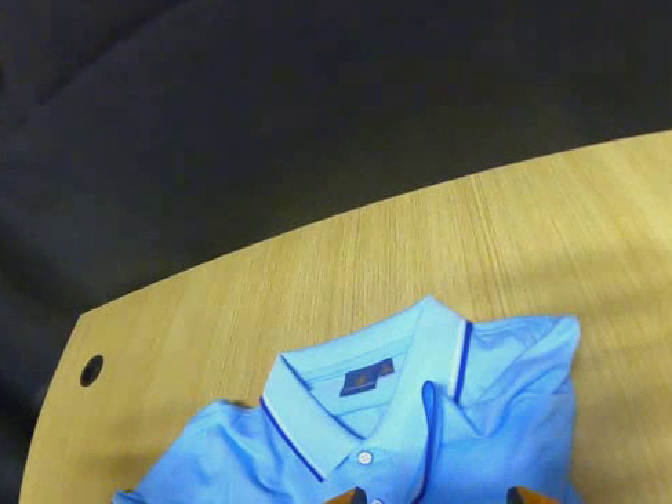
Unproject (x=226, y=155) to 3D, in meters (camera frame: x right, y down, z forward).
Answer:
(-0.111, -0.110, 0.425)

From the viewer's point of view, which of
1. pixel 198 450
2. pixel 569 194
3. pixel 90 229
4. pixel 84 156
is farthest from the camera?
pixel 90 229

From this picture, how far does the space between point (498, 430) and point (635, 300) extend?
13.9cm

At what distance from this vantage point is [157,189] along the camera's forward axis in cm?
46.2

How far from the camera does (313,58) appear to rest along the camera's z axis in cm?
33.9

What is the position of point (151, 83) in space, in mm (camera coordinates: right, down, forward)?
(-176, -176, 354)

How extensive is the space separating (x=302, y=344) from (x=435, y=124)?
0.829 feet

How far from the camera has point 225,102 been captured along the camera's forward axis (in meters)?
0.375

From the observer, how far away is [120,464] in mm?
358

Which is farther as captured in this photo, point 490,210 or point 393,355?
point 490,210

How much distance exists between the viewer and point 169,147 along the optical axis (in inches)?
16.38

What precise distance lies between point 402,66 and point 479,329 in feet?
0.818

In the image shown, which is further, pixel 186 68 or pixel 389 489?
pixel 186 68

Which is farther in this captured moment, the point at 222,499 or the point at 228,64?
the point at 228,64

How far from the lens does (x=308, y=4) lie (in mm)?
297

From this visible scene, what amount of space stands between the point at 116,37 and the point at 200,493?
0.431 metres

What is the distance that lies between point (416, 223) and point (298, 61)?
20.4 cm

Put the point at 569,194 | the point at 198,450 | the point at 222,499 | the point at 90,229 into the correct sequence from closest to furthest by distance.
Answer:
the point at 222,499 < the point at 198,450 < the point at 569,194 < the point at 90,229

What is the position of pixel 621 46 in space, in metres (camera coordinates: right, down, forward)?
(0.231, -0.217, 0.289)

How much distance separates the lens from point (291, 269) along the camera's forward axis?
45.4cm

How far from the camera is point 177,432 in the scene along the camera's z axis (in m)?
0.356

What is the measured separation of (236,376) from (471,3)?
0.402 metres

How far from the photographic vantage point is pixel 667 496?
0.473 ft
